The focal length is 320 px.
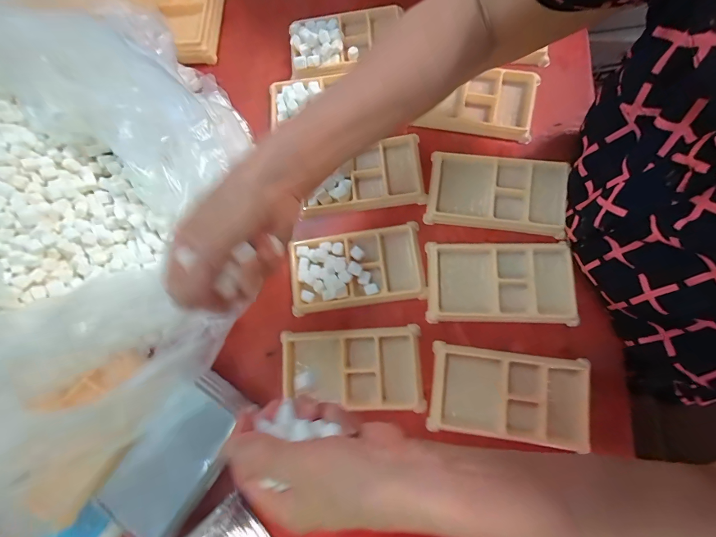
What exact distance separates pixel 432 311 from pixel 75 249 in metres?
0.38

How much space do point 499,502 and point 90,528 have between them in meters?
0.38

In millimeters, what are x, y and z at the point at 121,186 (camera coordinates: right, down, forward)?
(-257, -89, 352)

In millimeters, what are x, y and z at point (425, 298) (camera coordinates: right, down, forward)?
(67, 31, 325)

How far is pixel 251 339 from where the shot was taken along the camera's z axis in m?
0.34

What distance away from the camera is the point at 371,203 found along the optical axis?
1.129 ft

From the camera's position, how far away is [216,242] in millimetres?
204

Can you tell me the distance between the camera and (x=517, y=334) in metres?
0.31

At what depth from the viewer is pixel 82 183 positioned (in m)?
0.36

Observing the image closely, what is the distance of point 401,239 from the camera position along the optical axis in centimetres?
34.0

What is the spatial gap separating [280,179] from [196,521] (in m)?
0.32

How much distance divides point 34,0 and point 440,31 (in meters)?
0.40

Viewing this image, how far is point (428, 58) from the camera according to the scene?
24.1 cm

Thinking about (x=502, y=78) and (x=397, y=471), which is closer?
(x=397, y=471)

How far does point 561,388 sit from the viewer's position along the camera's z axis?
0.962 ft

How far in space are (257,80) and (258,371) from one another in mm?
362

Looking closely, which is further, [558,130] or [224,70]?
[224,70]

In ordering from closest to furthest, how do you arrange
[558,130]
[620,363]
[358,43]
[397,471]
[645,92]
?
1. [397,471]
2. [645,92]
3. [620,363]
4. [558,130]
5. [358,43]

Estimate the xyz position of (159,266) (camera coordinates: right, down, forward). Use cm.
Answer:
(-19.9, -0.2, 32.5)

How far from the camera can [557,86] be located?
1.184 ft

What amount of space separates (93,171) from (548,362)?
1.751 feet

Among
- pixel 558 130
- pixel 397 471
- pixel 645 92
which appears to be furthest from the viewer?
pixel 558 130
